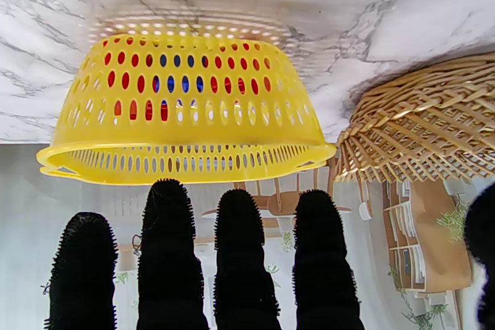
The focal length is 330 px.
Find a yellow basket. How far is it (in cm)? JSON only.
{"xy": [187, 109], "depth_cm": 15.5}
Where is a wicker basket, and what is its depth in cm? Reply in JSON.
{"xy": [439, 123], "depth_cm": 22.6}
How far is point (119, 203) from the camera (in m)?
0.649
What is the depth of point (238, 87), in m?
0.171
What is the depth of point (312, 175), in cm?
83.6
